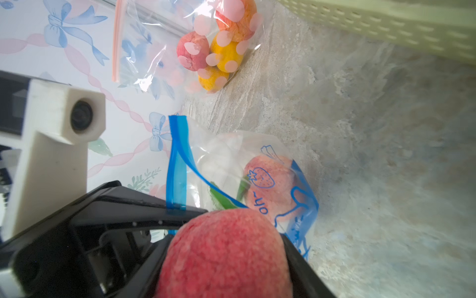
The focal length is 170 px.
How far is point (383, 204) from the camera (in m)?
0.145
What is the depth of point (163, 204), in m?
0.121
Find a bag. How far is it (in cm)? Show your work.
Location: (182, 42)
Opposite edges: (113, 49), (255, 49)
Size in the image = 255 - 113 = 142 px
Actual size: about 24.8 cm
Distance from the camera = focal length * actual size / size in the image = 170 * 24.8 / 142 = 29.7 cm
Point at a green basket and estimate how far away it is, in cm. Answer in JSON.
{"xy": [414, 21], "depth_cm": 9.1}
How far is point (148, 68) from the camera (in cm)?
32.0
